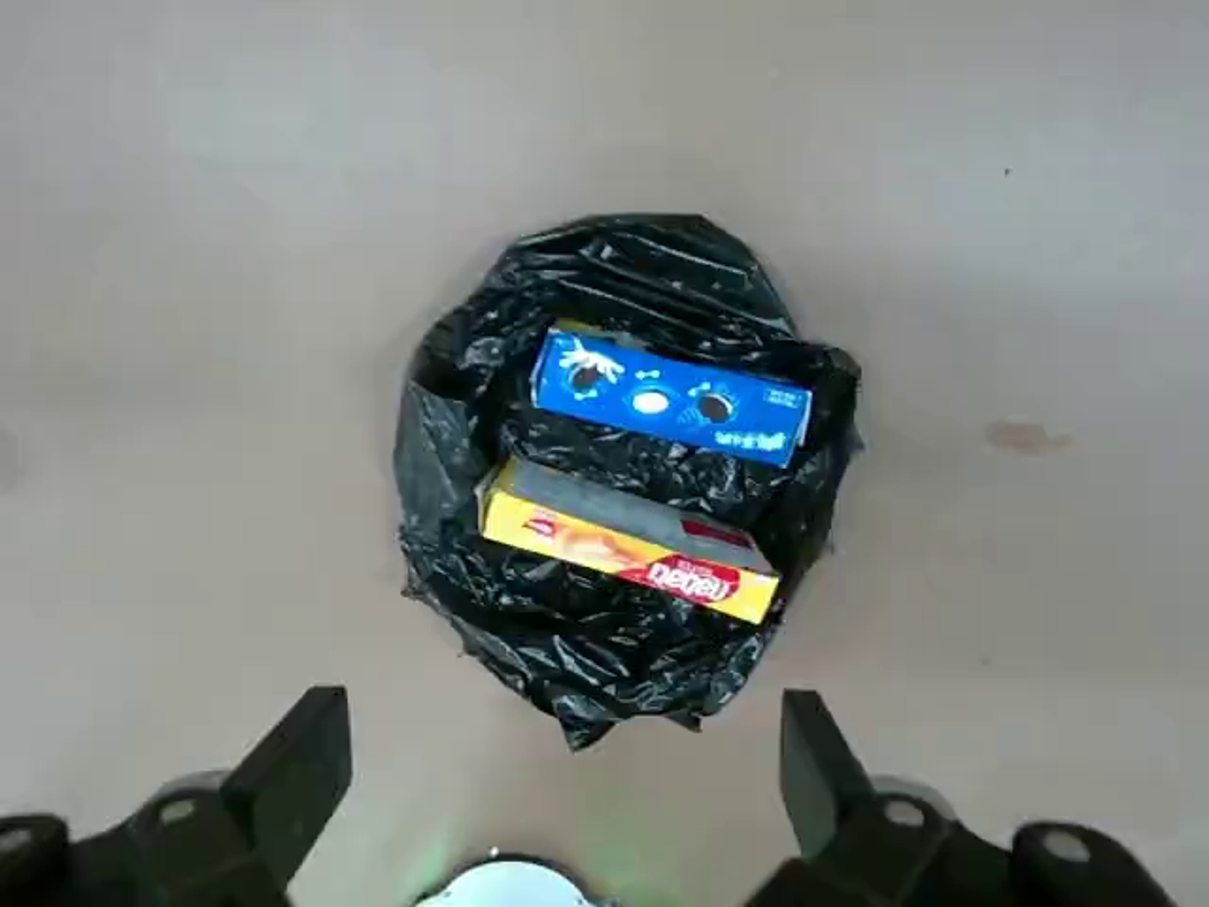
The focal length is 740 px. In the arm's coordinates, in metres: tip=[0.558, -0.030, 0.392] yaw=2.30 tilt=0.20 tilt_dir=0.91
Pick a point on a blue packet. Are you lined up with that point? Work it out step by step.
Blue packet: pixel (594, 378)
Where the gripper would land: (584, 381)
Gap right in the picture ~ 0.006 m
Gap up in the picture ~ 0.002 m
Picture right, in the arm's axes = (cos(yaw), sin(yaw)) = (cos(2.30), sin(2.30)) = (-0.666, 0.746)
Picture up, in the arm's axes = (-sin(yaw), cos(yaw)) = (-0.746, -0.666)
Move = gap right * picture right + gap up * picture up = 0.006 * (-0.666, 0.746) + 0.002 * (-0.746, -0.666) = (-0.005, 0.003) m
Target = tip + move = (0.558, -0.030) + (-0.005, 0.003) = (0.553, -0.027) m
Length of the move = sqrt((-0.005)**2 + 0.003**2) = 0.006 m
Lined up (within 0.02 m)? 0.006 < 0.02, so yes
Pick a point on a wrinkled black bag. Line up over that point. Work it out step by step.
Wrinkled black bag: pixel (601, 650)
Where the gripper would land: (584, 381)
Gap right in the picture ~ 0.009 m
Gap up in the picture ~ -0.219 m
Picture right, in the arm's axes = (cos(yaw), sin(yaw)) = (cos(2.30), sin(2.30)) = (-0.666, 0.746)
Picture up, in the arm's axes = (-sin(yaw), cos(yaw)) = (-0.746, -0.666)
Move = gap right * picture right + gap up * picture up = 0.009 * (-0.666, 0.746) + (-0.219) * (-0.746, -0.666) = (0.157, 0.153) m
Target = tip + move = (0.558, -0.030) + (0.157, 0.153) = (0.715, 0.123) m
Length of the move = sqrt(0.157**2 + 0.153**2) = 0.219 m
Lined up before moving (within 0.02 m)? 0.219 >= 0.02, so no
